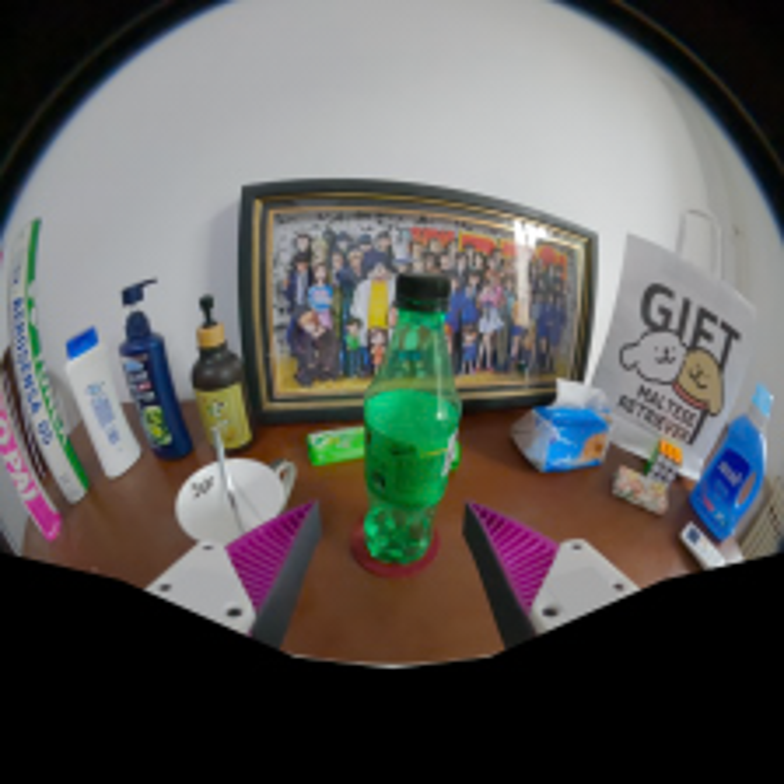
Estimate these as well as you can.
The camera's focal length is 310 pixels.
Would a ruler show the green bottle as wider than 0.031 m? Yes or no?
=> yes
